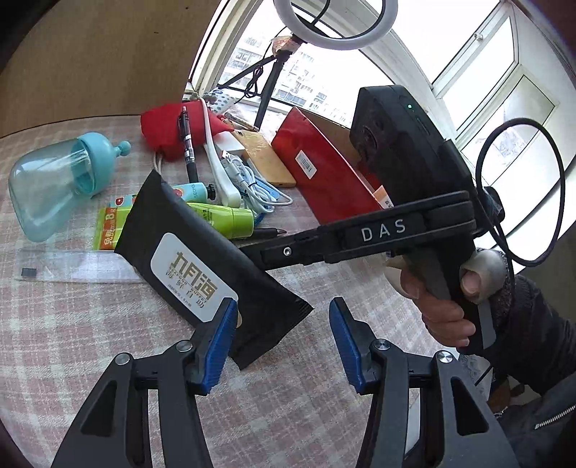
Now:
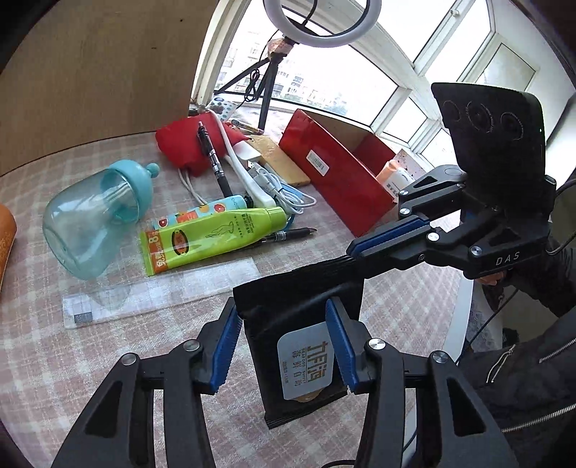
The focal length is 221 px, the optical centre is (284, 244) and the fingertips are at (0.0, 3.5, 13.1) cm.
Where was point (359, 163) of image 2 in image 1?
[353, 171]
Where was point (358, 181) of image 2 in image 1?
[351, 191]
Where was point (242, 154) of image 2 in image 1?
[222, 145]
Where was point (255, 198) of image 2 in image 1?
[220, 189]
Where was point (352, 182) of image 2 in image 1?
[344, 192]
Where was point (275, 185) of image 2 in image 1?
[248, 178]
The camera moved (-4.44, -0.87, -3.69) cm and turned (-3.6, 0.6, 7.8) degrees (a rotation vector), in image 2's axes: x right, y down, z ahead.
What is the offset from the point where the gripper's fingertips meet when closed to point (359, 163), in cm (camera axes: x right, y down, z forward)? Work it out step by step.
Same point in image 1: (353, 171)
Lens distortion: too large to triangulate
Depth: about 29.3 cm
Right of the camera: about 10.9 cm
Down from the camera: about -11.8 cm
From the fingertips = (right, down, depth) - fingertips = (10.9, -11.8, 29.3) - (0.0, 3.5, 13.1) = (10.9, -15.3, 16.2) cm
Would the fingertips close on that exact spot? no
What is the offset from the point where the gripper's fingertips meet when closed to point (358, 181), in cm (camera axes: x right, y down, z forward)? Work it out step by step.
Same point in image 1: (351, 191)
Lens distortion: too large to triangulate
Depth: about 30.4 cm
Right of the camera: about 10.9 cm
Down from the camera: about -9.3 cm
From the fingertips = (right, down, depth) - fingertips = (10.9, -9.3, 30.4) - (0.0, 3.5, 13.1) = (10.9, -12.8, 17.3) cm
Would the fingertips close on that exact spot? no
